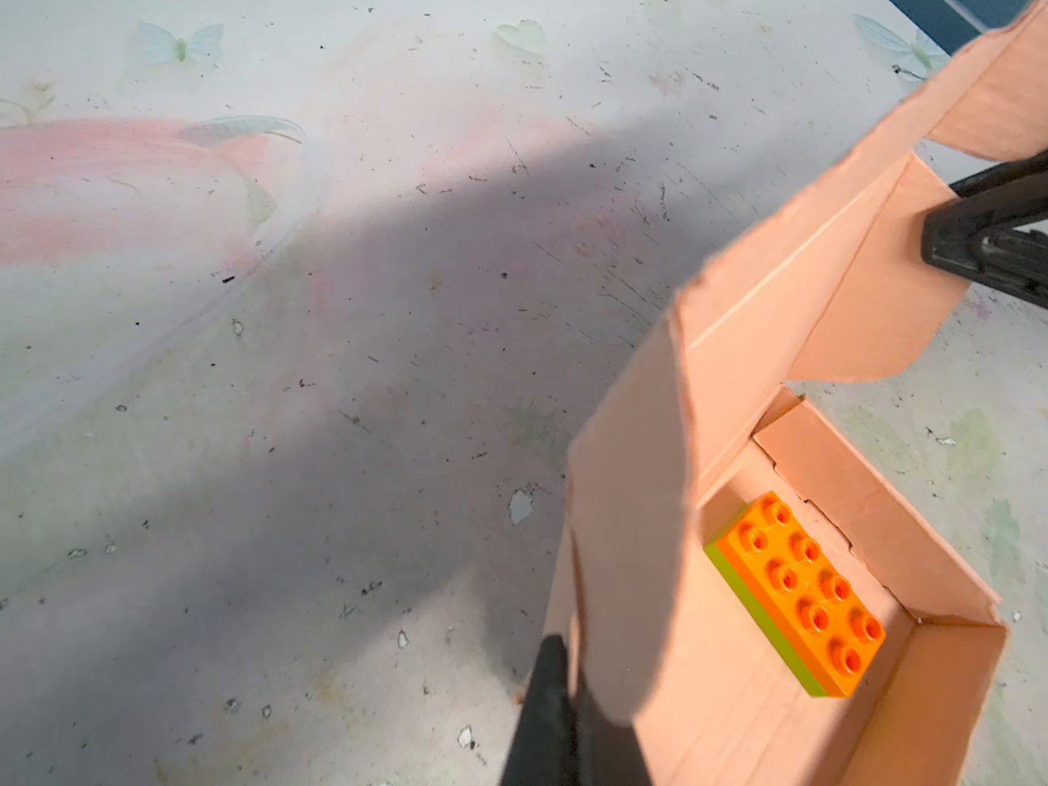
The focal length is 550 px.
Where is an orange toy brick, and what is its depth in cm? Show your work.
Pixel: (801, 602)
Edges: (762, 630), (836, 572)
Size in the image = sqrt((836 - 762)^2 + (630 - 572)^2) = 94 px
Real size ≈ 3.6 cm
Distance from the camera = focal length * real size / size in the image = 550 * 3.6 / 94 = 21.1 cm
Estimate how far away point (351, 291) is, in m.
0.253
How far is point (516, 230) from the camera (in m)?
0.293
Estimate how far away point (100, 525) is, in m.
0.190
